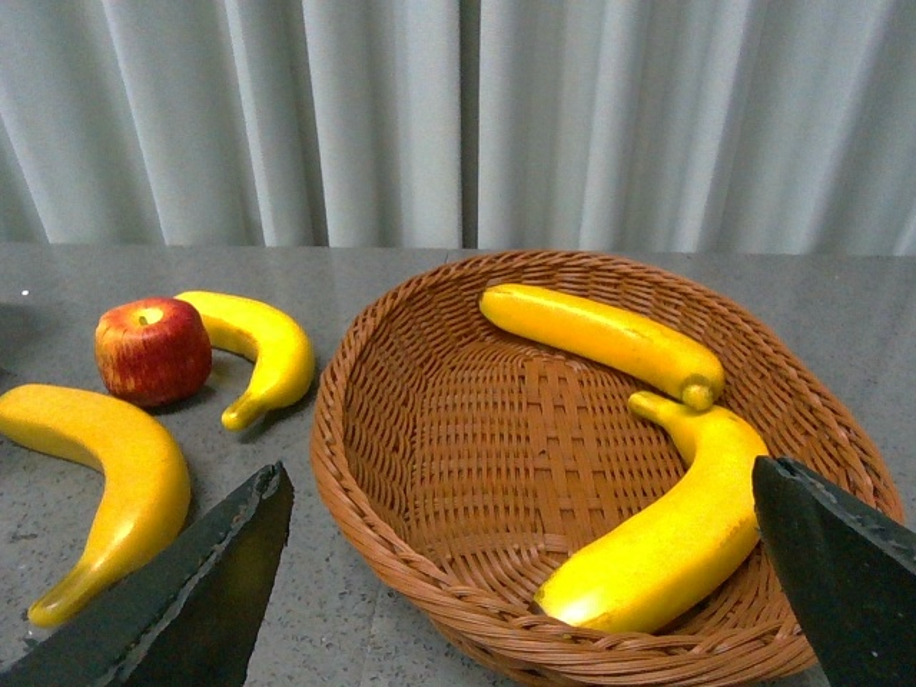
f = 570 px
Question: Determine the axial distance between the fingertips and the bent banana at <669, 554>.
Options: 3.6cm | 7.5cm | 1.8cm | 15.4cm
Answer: 7.5cm

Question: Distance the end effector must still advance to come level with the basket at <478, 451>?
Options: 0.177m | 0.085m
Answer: 0.177m

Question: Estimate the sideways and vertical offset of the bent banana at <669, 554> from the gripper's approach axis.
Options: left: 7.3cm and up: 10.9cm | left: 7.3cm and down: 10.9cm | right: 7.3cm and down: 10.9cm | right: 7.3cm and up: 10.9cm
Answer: right: 7.3cm and down: 10.9cm

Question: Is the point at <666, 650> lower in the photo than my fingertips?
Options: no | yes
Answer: yes

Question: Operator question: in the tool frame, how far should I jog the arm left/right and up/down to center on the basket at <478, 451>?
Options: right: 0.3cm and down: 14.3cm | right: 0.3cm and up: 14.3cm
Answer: right: 0.3cm and down: 14.3cm

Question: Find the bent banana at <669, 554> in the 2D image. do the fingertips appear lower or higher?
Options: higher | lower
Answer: higher

